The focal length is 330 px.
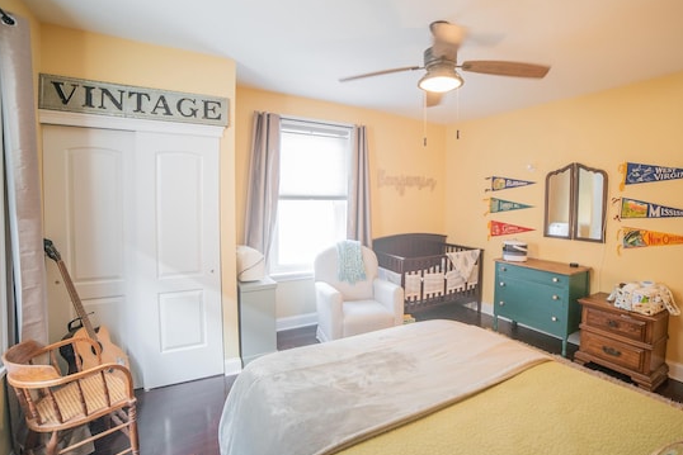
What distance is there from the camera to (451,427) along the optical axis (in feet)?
4.00

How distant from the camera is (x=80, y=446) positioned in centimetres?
199

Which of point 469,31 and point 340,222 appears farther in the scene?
point 340,222

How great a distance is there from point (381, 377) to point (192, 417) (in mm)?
1535

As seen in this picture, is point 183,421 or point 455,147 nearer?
point 183,421

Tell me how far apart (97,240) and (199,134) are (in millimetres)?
1053

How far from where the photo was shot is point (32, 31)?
2.21 meters

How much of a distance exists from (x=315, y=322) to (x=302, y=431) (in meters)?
2.83

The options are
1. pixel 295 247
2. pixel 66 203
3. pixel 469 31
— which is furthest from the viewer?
pixel 295 247

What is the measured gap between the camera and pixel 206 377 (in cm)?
284

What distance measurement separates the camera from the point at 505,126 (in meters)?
3.90

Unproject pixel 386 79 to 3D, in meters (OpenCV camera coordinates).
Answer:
(0.42, -1.35, 2.94)

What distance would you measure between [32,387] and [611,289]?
4.23 m

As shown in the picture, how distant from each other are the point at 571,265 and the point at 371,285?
6.88ft

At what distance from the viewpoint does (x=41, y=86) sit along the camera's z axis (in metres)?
2.30

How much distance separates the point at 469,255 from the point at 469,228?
0.59 m

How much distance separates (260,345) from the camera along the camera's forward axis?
3.01 meters

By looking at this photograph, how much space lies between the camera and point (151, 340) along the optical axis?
268 centimetres

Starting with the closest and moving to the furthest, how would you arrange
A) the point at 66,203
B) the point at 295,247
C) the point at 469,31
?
1. the point at 469,31
2. the point at 66,203
3. the point at 295,247

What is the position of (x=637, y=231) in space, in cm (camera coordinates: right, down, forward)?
(269, 3, 282)

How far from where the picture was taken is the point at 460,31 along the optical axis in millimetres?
1960

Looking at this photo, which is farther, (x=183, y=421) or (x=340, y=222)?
(x=340, y=222)

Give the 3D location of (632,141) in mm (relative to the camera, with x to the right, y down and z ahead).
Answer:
(2664, -789, 2820)
